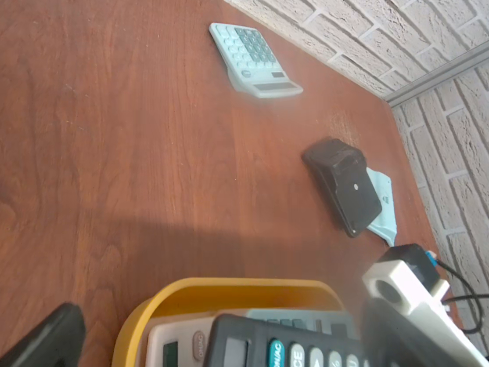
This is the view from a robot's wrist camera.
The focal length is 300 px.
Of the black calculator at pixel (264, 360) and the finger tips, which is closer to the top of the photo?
the finger tips
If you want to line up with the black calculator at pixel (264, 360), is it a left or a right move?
right
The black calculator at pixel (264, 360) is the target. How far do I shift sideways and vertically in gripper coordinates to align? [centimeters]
2.5 right, 10.4 down
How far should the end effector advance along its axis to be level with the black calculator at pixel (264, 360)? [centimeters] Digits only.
4.3
